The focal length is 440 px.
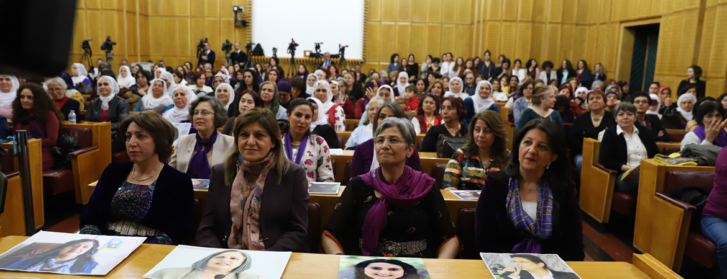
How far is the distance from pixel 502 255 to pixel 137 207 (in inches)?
63.6

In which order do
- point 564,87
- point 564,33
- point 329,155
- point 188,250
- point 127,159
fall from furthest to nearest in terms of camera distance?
1. point 564,33
2. point 564,87
3. point 127,159
4. point 329,155
5. point 188,250

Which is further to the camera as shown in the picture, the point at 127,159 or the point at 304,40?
the point at 304,40

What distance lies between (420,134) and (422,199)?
2.58 metres

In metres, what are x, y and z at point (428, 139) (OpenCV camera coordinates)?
(0.59, 0.00, 3.95)

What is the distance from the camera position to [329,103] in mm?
5684

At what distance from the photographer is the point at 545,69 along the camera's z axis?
11.7m

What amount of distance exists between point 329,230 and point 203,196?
890 mm

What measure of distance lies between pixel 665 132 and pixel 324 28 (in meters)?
10.9

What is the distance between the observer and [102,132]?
4.53 meters

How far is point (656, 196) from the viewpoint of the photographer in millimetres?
3146

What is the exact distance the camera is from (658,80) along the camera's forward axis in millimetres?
9375

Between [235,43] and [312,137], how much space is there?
11320 mm

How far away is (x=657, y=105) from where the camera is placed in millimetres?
6410

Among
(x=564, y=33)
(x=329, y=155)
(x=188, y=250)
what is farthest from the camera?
(x=564, y=33)

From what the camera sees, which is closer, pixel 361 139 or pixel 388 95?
pixel 361 139

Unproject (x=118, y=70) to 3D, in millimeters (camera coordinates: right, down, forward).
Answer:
(-7290, -2042, 13023)

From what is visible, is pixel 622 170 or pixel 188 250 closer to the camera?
pixel 188 250

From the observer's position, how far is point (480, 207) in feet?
6.73

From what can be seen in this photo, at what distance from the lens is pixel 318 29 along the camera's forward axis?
14.2 m

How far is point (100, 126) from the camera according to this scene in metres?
4.47

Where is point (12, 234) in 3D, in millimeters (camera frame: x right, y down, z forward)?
(-2564, 693, 3201)

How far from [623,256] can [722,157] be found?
3.56 ft
